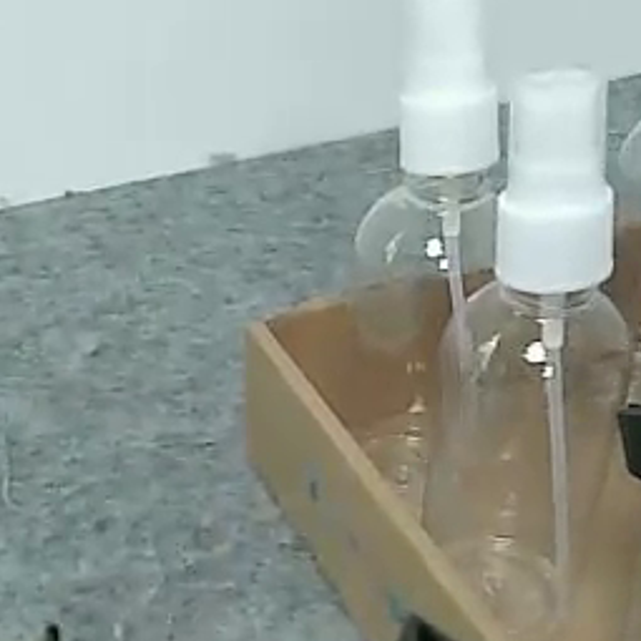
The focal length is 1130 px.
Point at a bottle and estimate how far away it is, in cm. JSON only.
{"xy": [546, 368], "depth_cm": 23.7}
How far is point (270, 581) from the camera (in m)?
0.283
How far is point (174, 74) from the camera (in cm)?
43.3
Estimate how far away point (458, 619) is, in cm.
22.0
